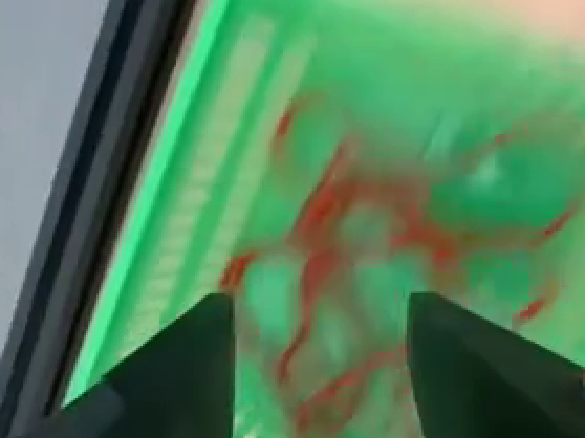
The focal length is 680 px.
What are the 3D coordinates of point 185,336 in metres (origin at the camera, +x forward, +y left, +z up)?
(0.086, 0.014, -0.015)

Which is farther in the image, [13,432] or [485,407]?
[13,432]

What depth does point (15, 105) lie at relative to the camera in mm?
1265

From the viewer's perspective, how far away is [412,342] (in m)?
0.11

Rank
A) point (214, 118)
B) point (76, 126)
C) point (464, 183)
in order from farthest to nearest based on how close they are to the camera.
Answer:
point (76, 126), point (464, 183), point (214, 118)

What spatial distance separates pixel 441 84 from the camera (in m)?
0.19

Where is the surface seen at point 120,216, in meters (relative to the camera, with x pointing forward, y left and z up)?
(0.225, 0.058, 0.001)

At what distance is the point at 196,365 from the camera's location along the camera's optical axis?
7.7 cm

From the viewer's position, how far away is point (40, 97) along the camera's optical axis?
4.072 ft

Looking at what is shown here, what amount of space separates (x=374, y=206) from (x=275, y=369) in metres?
0.06

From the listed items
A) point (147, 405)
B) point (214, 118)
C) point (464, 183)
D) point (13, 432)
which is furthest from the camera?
point (13, 432)

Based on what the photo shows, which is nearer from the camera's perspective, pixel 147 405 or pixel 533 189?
pixel 147 405

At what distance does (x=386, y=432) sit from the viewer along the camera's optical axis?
20.1cm

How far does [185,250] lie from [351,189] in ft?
0.17

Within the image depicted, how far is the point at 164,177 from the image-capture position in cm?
16.5

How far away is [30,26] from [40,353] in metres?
1.15

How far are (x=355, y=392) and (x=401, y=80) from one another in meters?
0.09

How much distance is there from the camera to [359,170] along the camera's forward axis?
19.9 centimetres

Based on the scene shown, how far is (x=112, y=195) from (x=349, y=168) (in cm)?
7.8

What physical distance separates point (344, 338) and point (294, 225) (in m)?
0.04

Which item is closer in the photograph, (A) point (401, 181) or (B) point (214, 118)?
(B) point (214, 118)

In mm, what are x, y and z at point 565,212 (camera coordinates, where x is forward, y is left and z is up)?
(185, -73, 2)

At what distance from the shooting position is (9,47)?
1.26 meters
